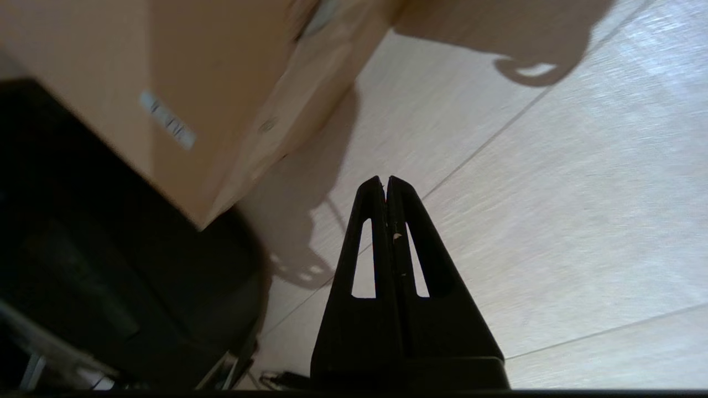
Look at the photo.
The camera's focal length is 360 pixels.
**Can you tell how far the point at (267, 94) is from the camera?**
19.3 cm

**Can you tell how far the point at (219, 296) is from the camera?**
41.8 cm

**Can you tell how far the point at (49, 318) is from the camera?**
27.6 cm

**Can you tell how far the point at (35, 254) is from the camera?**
28.4 cm

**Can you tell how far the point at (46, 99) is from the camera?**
34.7 cm

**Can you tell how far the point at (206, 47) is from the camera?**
18.6 cm

